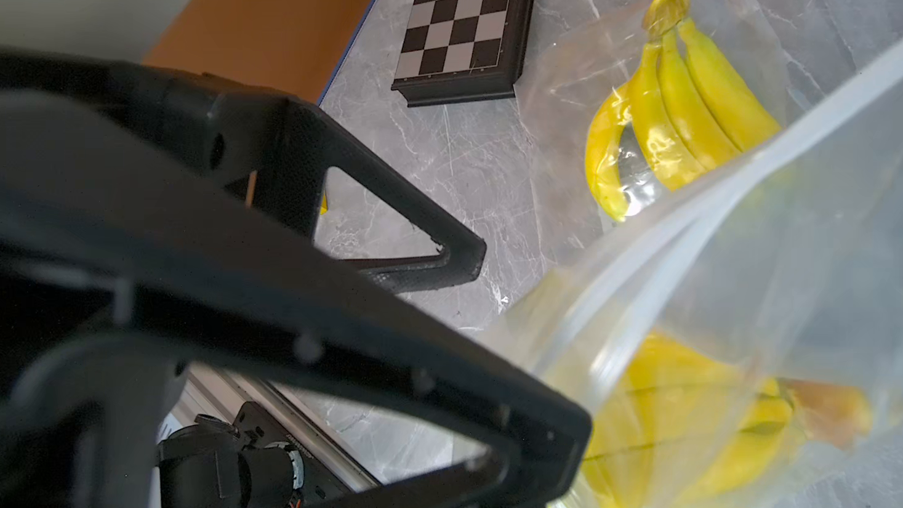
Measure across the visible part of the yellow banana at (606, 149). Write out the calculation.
Physical size ≈ 11.4 cm
Edges: (606, 212), (607, 99)
Size in the image = √((607 - 606)² + (212 - 99)²) = 113 px
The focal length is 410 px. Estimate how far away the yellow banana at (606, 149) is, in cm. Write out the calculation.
Depth = focal length · physical size / size in the image = 410 · 11.4 / 113 = 41.4 cm
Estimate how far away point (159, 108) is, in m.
0.08
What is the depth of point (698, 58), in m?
0.38
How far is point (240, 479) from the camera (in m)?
0.38
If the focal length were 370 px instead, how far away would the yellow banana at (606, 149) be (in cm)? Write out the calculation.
Depth = focal length · physical size / size in the image = 370 · 11.4 / 113 = 37.3 cm
